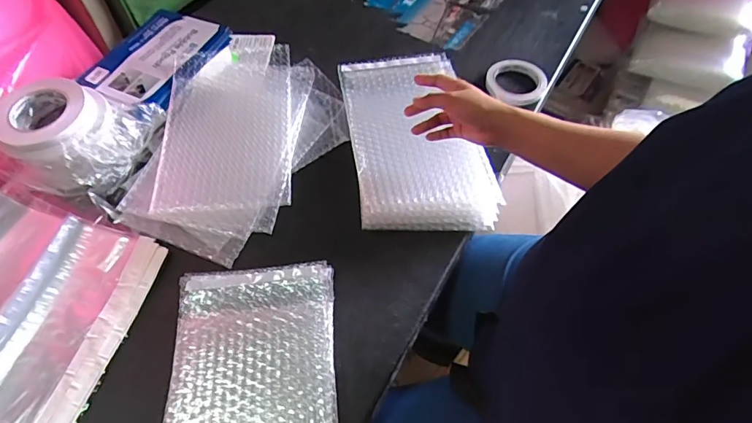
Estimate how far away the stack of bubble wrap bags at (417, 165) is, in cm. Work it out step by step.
Edges: (421, 55), (421, 230)
True span: about 27.2 cm
Apparent span = 230 - 55 = 175 px
Focal length: about 440 px
Depth = focal length * true span / apparent span = 440 * 27.2 / 175 = 68.4 cm
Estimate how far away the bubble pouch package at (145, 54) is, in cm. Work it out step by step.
Edges: (77, 81), (230, 32)
True span: about 26.5 cm
Apparent span = sqrt((230 - 77)^2 + (81 - 32)^2) = 161 px
Depth = focal length * true span / apparent span = 440 * 26.5 / 161 = 72.4 cm
